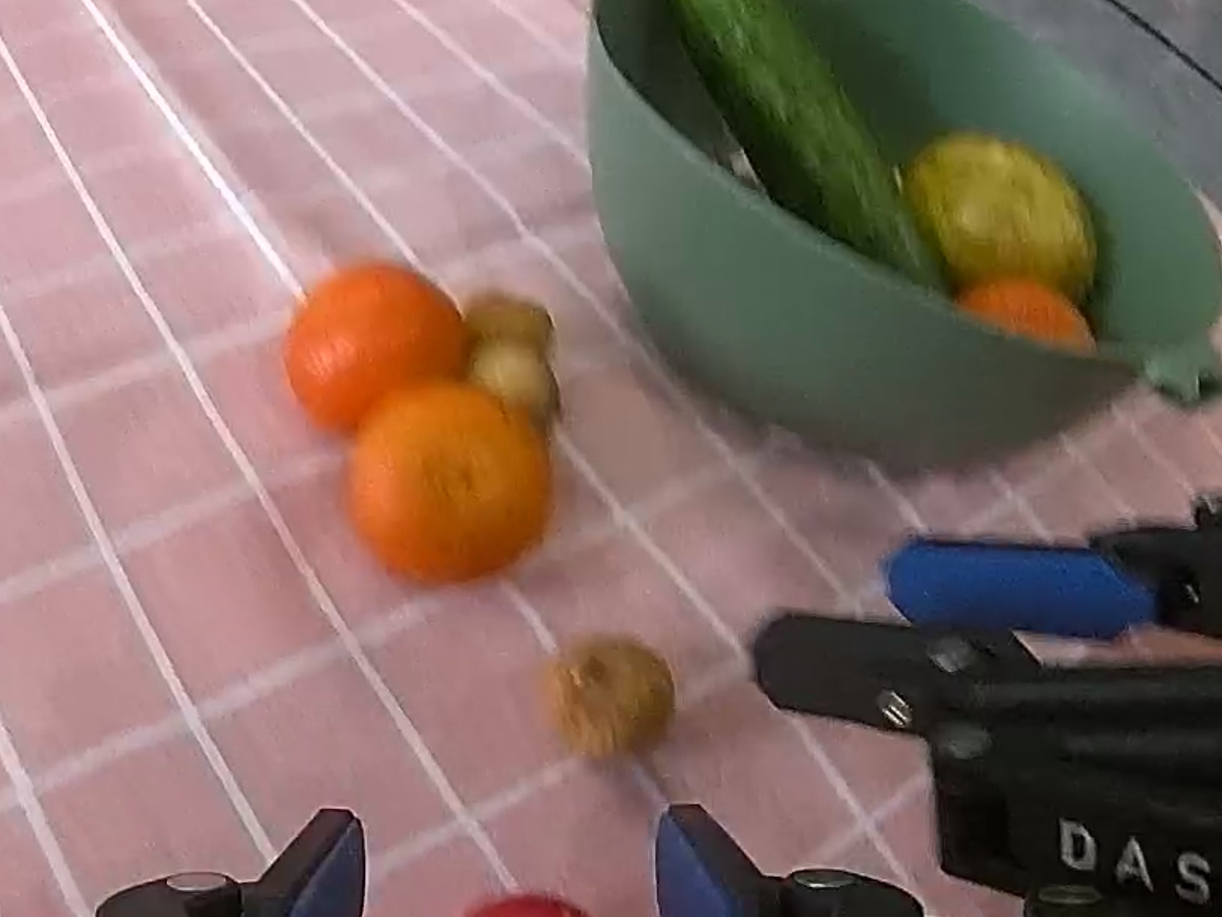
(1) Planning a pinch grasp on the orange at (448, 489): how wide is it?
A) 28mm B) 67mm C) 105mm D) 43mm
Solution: D) 43mm
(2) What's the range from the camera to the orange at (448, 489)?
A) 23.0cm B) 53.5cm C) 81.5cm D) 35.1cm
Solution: A) 23.0cm
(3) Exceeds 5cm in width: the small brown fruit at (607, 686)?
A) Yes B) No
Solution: B) No
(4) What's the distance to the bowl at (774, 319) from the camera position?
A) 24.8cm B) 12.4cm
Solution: A) 24.8cm
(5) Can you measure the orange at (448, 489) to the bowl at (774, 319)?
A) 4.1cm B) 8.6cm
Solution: B) 8.6cm
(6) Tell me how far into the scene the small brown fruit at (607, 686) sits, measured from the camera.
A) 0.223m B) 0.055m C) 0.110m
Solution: A) 0.223m
